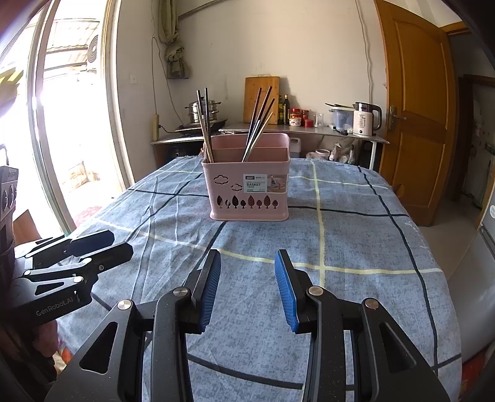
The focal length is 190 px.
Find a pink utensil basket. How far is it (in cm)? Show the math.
Pixel: (250, 190)
Edge pixels: (205, 177), (287, 177)
Size in pixels = 287 − 205 = 82 px
Physical size ≈ 13.6 cm
Depth = focal length × physical size ÷ size in pixels = 190 × 13.6 ÷ 82 = 31.5 cm
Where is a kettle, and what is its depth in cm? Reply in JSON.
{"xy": [363, 127], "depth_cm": 98.1}
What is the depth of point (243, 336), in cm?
16.2
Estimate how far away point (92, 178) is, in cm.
281.3
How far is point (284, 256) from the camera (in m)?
0.111
